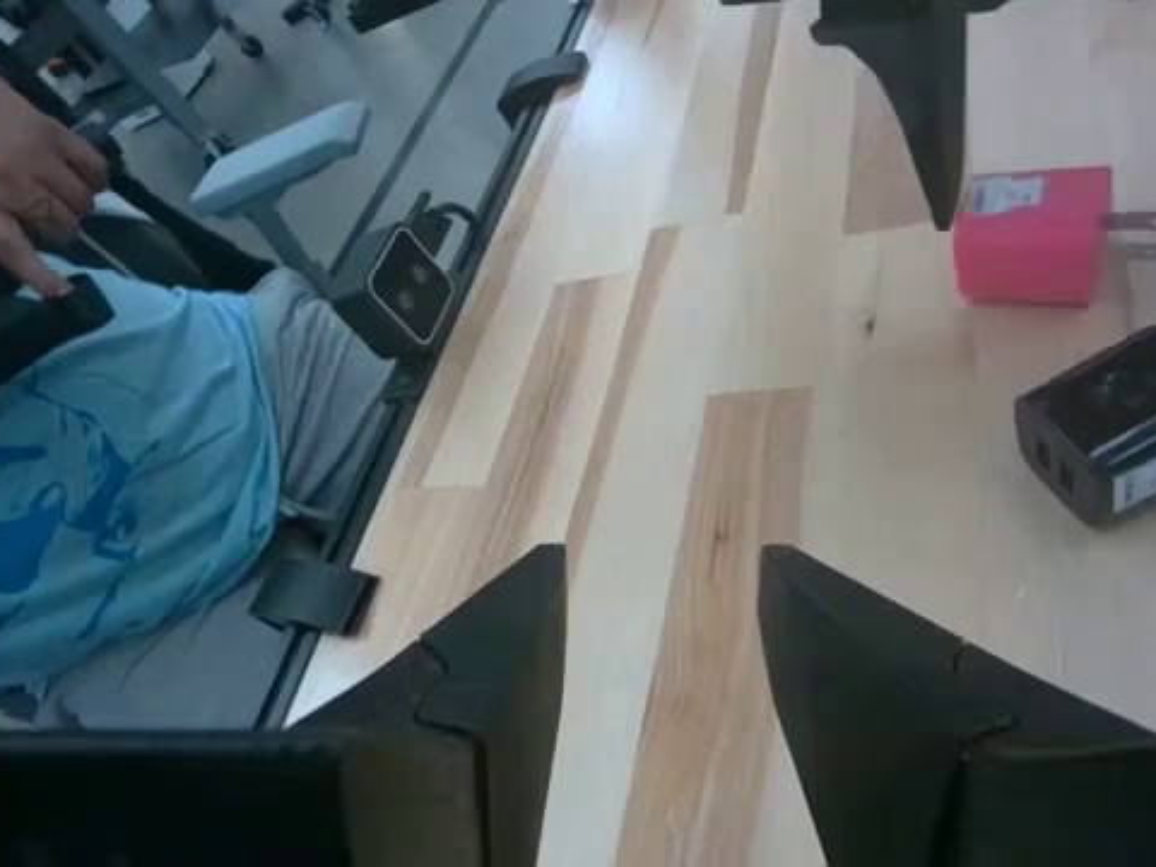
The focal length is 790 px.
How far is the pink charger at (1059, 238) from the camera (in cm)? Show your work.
Real size ≈ 4.1 cm
Edges: (1059, 169), (1059, 304)
Apparent size = 304 - 169 = 135 px
Distance from the camera = focal length × real size / apparent size = 790 × 4.1 / 135 = 24.0 cm
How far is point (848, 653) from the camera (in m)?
0.08
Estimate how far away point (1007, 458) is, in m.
0.23
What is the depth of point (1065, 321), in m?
0.24
